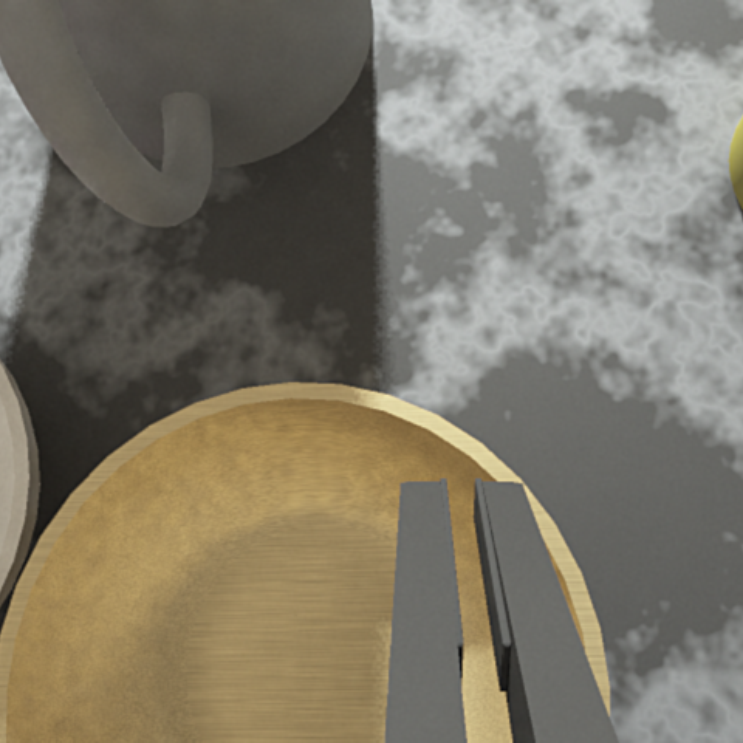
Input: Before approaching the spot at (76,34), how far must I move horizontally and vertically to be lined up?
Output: Left 3 in and up 3 in
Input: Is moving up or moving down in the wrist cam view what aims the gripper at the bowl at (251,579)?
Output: Down
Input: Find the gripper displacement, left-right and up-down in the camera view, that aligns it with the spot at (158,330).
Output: Left 3 in and up 0 in
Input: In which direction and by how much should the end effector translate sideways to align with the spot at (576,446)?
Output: Right 1 in
